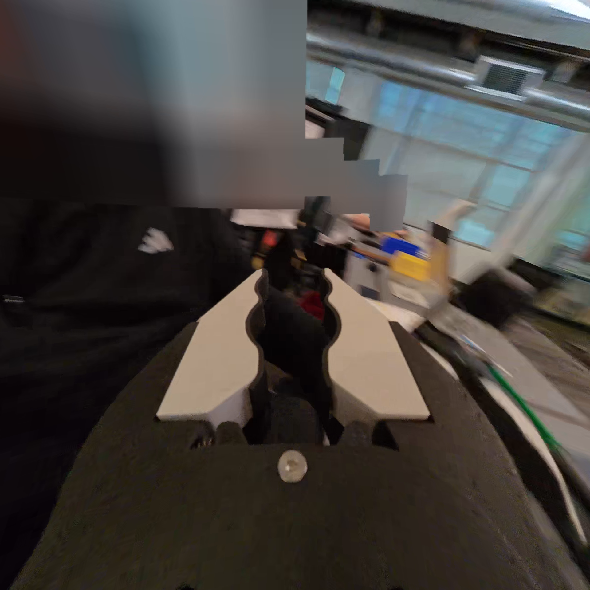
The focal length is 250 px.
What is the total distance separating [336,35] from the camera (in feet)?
11.438

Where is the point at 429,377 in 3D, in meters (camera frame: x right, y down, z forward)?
(0.039, 0.024, 0.072)

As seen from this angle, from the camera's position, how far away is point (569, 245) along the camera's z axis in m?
4.003

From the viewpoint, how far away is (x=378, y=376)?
73 millimetres

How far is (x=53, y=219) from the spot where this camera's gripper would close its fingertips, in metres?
0.202

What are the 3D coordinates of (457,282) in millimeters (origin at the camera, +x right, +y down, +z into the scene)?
(3071, -235, 4680)

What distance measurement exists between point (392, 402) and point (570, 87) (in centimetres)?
537.4

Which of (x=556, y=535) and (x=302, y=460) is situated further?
(x=556, y=535)

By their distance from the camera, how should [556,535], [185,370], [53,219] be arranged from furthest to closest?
1. [53,219]
2. [556,535]
3. [185,370]

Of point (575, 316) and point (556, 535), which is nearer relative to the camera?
point (556, 535)

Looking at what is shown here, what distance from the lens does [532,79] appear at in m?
3.119

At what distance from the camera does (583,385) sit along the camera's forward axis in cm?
241.4

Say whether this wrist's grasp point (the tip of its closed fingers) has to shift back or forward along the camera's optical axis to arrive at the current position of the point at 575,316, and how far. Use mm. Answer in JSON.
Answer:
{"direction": "forward", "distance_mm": 4005}

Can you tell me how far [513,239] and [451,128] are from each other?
7.268ft

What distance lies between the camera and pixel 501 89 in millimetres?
3247

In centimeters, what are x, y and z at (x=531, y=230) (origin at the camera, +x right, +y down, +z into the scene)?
(394.0, -107.9, 413.0)

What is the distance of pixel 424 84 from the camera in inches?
156.54

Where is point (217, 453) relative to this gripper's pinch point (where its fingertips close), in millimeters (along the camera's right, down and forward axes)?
(-16, 47, -101)

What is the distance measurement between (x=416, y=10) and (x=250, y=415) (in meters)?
3.753

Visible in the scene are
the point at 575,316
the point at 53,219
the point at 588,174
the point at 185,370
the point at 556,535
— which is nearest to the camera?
the point at 185,370

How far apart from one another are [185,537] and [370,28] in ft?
16.775

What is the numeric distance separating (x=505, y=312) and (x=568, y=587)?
24.0 centimetres

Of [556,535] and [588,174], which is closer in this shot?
[556,535]

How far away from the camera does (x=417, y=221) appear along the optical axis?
478.8cm

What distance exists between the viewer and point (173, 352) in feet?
0.260

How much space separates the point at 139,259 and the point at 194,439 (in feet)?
0.796

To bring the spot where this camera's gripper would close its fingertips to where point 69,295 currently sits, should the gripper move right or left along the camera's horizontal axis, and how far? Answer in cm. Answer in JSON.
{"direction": "left", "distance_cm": 18.7}
